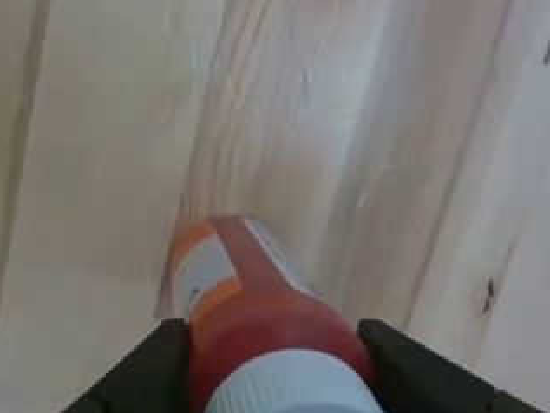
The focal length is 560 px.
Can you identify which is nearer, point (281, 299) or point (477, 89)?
point (281, 299)

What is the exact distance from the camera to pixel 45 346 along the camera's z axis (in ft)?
0.524

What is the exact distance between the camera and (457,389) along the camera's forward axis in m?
0.075

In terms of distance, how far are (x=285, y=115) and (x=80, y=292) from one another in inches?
3.09

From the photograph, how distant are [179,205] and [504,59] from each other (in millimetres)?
103

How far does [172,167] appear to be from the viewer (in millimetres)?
159

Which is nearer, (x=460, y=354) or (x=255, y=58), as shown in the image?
(x=255, y=58)

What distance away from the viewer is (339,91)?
16.5 centimetres

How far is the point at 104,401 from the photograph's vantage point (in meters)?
0.068

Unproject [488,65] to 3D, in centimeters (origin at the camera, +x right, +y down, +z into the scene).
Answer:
(6.1, -4.1, 17.2)

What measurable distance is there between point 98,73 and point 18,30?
0.075ft

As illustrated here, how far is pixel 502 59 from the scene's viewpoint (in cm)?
17.3

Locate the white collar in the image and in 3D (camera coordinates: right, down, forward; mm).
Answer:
(290, 408), at (2, 27, 74)

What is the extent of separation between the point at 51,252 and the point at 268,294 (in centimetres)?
8.4

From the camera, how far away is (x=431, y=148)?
0.173 m

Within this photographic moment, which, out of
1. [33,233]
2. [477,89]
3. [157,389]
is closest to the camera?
[157,389]

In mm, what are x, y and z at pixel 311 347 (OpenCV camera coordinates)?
(6, 23, 89)

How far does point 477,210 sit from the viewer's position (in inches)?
7.08
